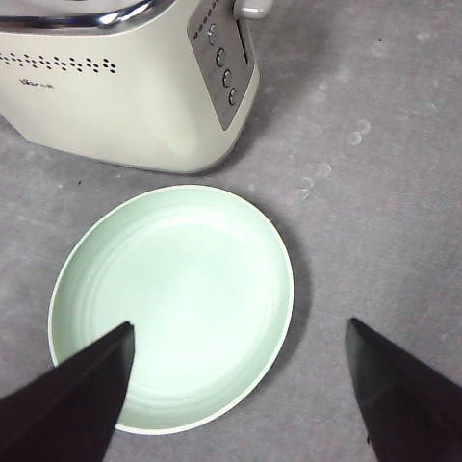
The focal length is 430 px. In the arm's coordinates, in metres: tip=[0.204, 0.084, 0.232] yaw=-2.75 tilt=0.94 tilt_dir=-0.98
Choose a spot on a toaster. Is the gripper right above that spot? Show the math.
Toaster: at (145, 84)
Where the gripper would land: (317, 429)
Offset right in the picture ~ -0.087 m
Offset up in the picture ~ 0.204 m
Picture right, in the arm's axes = (cos(yaw), sin(yaw)) = (cos(-2.75), sin(-2.75)) = (-0.924, -0.382)
Picture up, in the arm's axes = (-sin(yaw), cos(yaw)) = (0.382, -0.924)
Move = offset right * picture right + offset up * picture up = -0.087 * (-0.924, -0.382) + 0.204 * (0.382, -0.924) = (0.158, -0.155) m
Goal = tip + move = (0.204, 0.084) + (0.158, -0.155) = (0.362, -0.071) m
Distance to move = sqrt(0.158**2 + (-0.155)**2) = 0.221 m
Lined up (within 0.02 m)? 0.221 >= 0.02, so no
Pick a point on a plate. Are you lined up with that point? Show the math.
Plate: at (186, 262)
Where the gripper would land: (317, 429)
Offset right in the picture ~ -0.100 m
Offset up in the picture ~ 0.132 m
Picture right, in the arm's axes = (cos(yaw), sin(yaw)) = (cos(-2.75), sin(-2.75)) = (-0.924, -0.382)
Picture up, in the arm's axes = (-sin(yaw), cos(yaw)) = (0.382, -0.924)
Move = offset right * picture right + offset up * picture up = -0.100 * (-0.924, -0.382) + 0.132 * (0.382, -0.924) = (0.143, -0.084) m
Goal = tip + move = (0.204, 0.084) + (0.143, -0.084) = (0.347, 0.000) m
Distance to move = sqrt(0.143**2 + (-0.084)**2) = 0.166 m
Lined up (within 0.02 m)? 0.166 >= 0.02, so no
